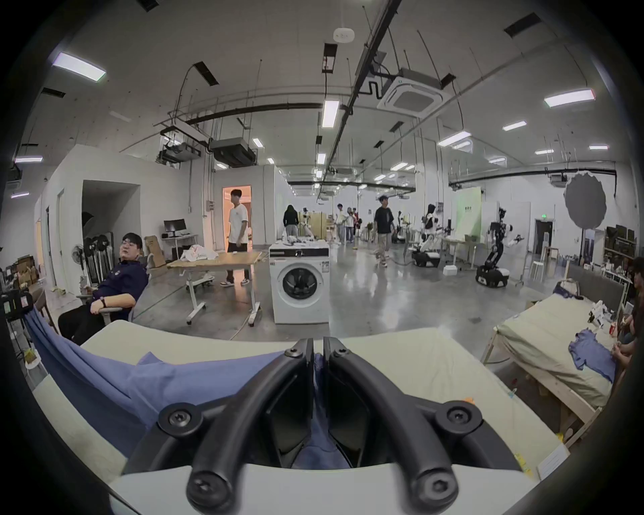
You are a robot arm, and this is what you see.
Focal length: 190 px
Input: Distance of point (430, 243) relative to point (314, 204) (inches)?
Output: 203in
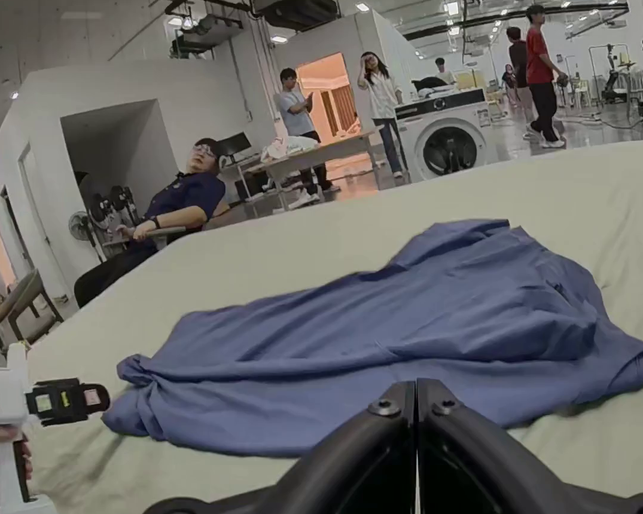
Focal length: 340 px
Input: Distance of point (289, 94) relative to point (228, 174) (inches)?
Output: 120in
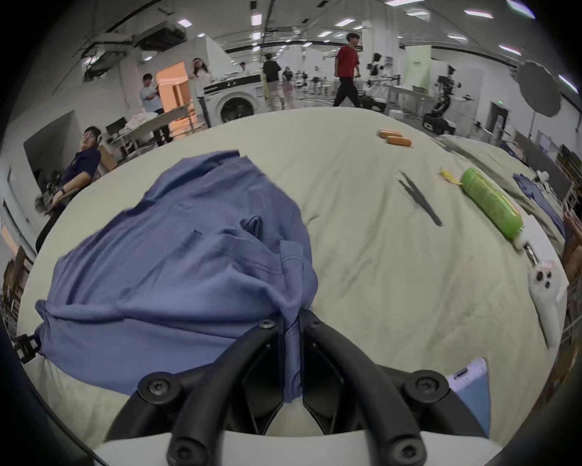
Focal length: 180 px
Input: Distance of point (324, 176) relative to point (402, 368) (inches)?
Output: 11in
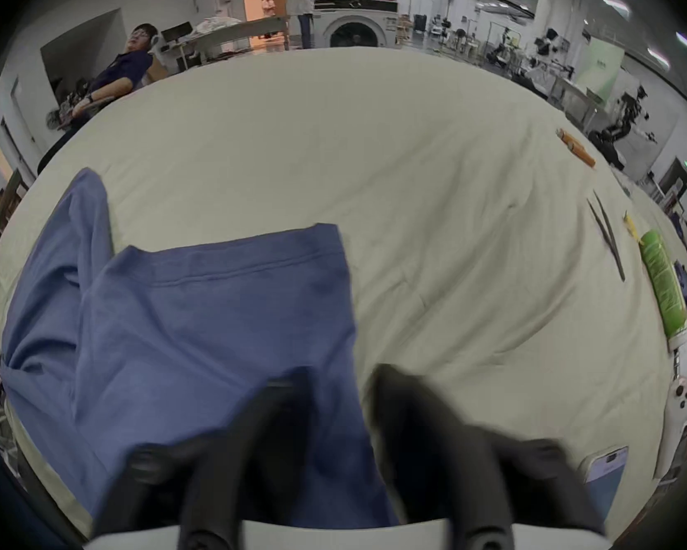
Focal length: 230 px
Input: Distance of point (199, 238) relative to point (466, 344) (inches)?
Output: 7in
